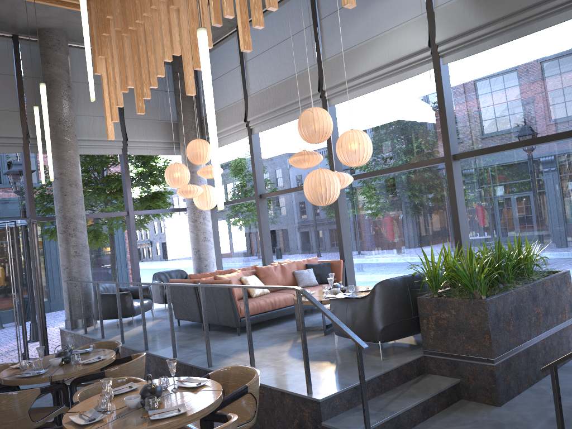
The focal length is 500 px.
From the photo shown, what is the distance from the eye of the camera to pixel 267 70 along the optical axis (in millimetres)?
9048

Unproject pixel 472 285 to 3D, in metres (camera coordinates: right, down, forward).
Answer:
(1.64, 0.62, 4.35)

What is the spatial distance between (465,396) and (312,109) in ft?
12.3

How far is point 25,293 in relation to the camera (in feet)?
53.6

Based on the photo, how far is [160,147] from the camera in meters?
10.6

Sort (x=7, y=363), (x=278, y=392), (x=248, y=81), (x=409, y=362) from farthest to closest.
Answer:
(x=248, y=81), (x=7, y=363), (x=409, y=362), (x=278, y=392)

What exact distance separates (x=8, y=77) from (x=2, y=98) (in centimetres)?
40

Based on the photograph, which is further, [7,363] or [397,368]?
[7,363]

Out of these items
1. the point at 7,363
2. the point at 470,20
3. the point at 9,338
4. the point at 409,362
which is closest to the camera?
the point at 409,362

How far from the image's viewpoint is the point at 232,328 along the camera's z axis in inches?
279

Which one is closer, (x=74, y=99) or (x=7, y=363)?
(x=7, y=363)

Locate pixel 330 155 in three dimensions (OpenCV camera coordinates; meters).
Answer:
(0.72, -0.95, 7.96)

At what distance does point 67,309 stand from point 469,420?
7.15 meters

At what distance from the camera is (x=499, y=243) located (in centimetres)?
470

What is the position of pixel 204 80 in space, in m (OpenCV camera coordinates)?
(-0.46, -0.74, 2.75)

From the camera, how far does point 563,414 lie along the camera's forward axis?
3.87 metres

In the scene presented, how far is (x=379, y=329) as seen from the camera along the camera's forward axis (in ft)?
15.3

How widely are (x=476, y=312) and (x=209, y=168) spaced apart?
564cm

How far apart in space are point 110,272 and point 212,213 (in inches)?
354

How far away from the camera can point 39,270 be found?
885 centimetres

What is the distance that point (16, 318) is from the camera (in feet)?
25.9

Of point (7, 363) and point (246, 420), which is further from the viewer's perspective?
point (7, 363)

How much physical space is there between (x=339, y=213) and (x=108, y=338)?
400 centimetres
